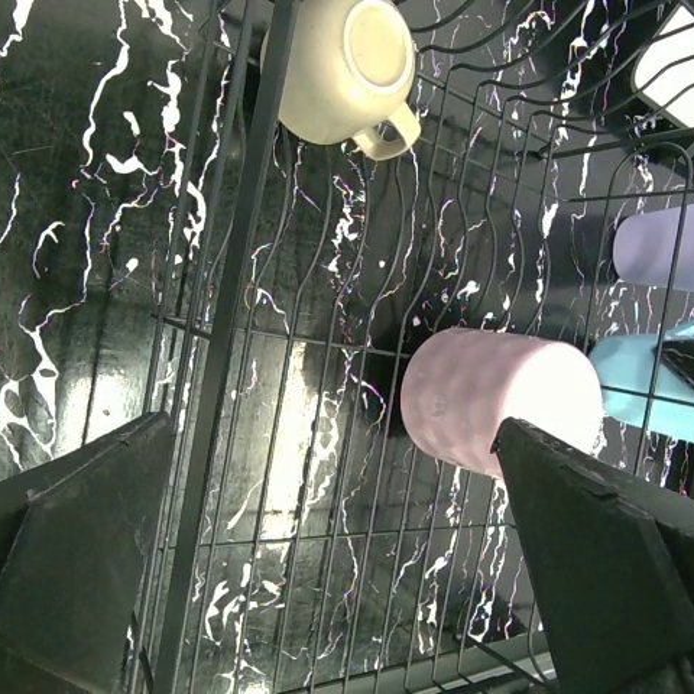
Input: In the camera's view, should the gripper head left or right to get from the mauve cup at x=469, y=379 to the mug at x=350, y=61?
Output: left
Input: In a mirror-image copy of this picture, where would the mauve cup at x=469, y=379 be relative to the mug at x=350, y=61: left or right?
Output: left
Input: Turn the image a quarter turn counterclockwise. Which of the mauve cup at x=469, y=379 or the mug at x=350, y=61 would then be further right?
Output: the mauve cup
